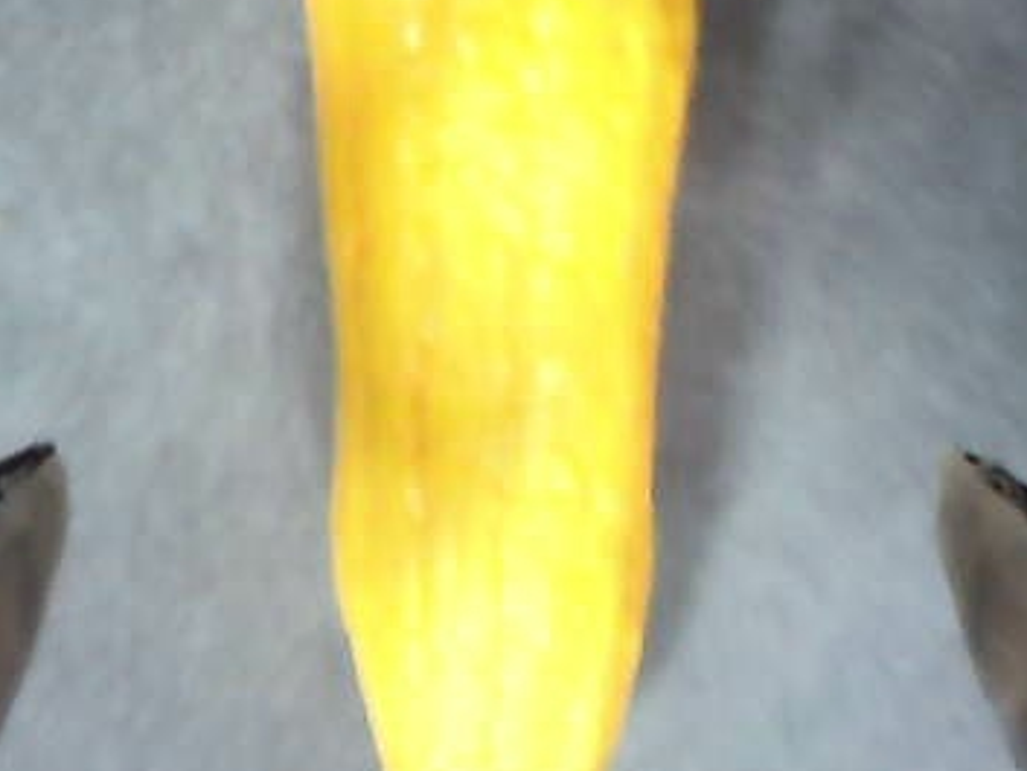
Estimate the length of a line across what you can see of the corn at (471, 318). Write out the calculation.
Physical span ≈ 3.6 cm
Edges: (336, 318), (661, 318)
Span in pixels = 661 - 336 = 325 px
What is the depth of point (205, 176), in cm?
17.1
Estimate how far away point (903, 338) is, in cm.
17.1
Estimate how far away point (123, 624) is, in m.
0.19
